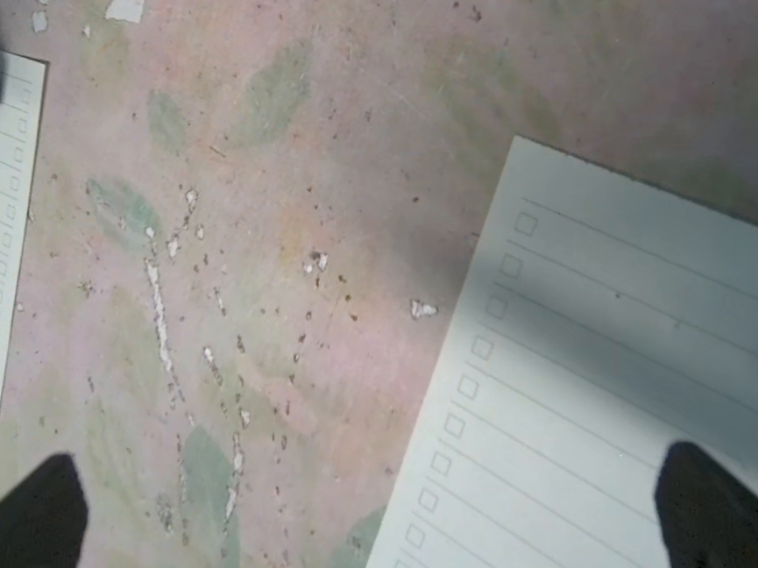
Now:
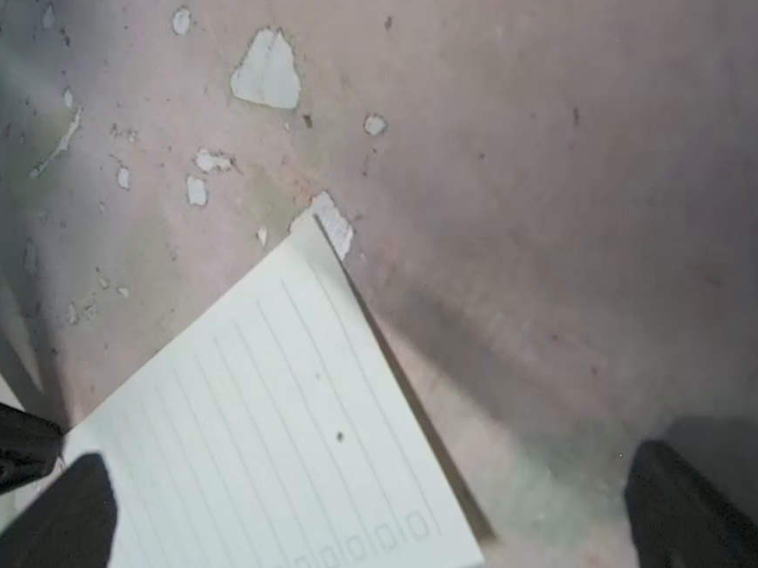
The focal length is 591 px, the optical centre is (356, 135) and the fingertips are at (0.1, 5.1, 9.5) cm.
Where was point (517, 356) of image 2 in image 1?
[241, 28]
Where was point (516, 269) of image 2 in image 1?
out of view
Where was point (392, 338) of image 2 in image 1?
[173, 56]
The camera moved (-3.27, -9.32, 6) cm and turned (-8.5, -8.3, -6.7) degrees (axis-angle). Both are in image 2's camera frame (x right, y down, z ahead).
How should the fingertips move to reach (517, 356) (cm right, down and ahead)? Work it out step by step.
In image 1: (241, 28)
Lens distortion: small
Corrected for the turn = (241, 28) rotated by (8.5, 8.3, 6.7) degrees = (344, -71)
Disparity in y = -71 - 356 = -427 px
Pixels from centre = -71 - 135 = -206 px
Depth = (focal length × move down - pixels from centre × move ahead) / disparity = (591 × (-9.32) - (-206) × 6) / (-427) = (-5508.12 - (-1236)) / (-427) = -4272.12 / (-427) = 10.0 cm
Right of the camera ≈ 2.7 cm
Down from the camera ≈ 3.5 cm
From the fingertips = (right, down, depth) - fingertips = (2.7, 3.5, 10.0) - (0.1, 5.1, 9.5) = (2.6, -1.6, 0.5) cm
If I closed now, would that point be between the fingertips? maybe
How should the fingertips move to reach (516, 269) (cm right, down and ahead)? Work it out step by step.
In image 1: out of view, so can't triangulate
Depth ≈ 10.6 cm
Right of the camera ≈ 2.9 cm
Down from the camera ≈ 2.2 cm
From the fingertips = (right, down, depth) - fingertips = (2.9, 2.2, 10.6) - (0.1, 5.1, 9.5) = (2.8, -2.9, 1.1) cm
If I closed now, would that point be between the fingertips? no
